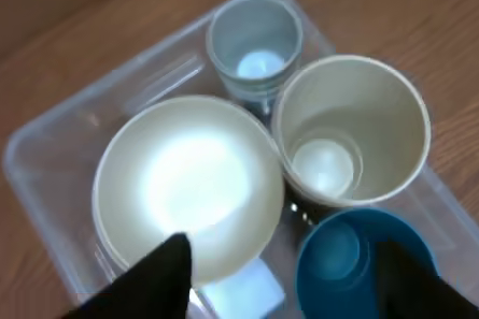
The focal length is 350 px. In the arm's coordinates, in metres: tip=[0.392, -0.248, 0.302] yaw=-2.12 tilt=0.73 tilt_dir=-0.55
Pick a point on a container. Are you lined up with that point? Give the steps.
Container: at (55, 147)
Going straight down, the gripper lands at: (281, 231)
Offset right in the image ≈ -0.207 m
Offset up in the image ≈ 0.072 m
Image right, in the arm's axes = (cos(yaw), sin(yaw)) = (cos(-2.12), sin(-2.12)) = (-0.522, -0.853)
Image up, in the arm's axes = (-sin(yaw), cos(yaw)) = (0.853, -0.522)
Move = offset right · image right + offset up · image up = -0.207 · (-0.522, -0.853) + 0.072 · (0.853, -0.522) = (0.169, 0.139) m
Target = tip + move = (0.392, -0.248) + (0.169, 0.139) = (0.561, -0.109) m
Length of the move = √(0.169² + 0.139²) = 0.219 m
Lined up (within 0.02 m)? 0.219 ≥ 0.02, so no
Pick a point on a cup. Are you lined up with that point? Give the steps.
Cup: at (254, 29)
Going straight down, the gripper lands at: (281, 231)
Offset right in the image ≈ -0.027 m
Offset up in the image ≈ 0.175 m
Image right, in the arm's axes = (cos(yaw), sin(yaw)) = (cos(-2.12), sin(-2.12)) = (-0.522, -0.853)
Image up, in the arm's axes = (-sin(yaw), cos(yaw)) = (0.853, -0.522)
Move = offset right · image right + offset up · image up = -0.027 · (-0.522, -0.853) + 0.175 · (0.853, -0.522) = (0.163, -0.068) m
Target = tip + move = (0.392, -0.248) + (0.163, -0.068) = (0.555, -0.316) m
Length of the move = √(0.163² + (-0.068)²) = 0.177 m
Lined up (within 0.02 m)? 0.177 ≥ 0.02, so no
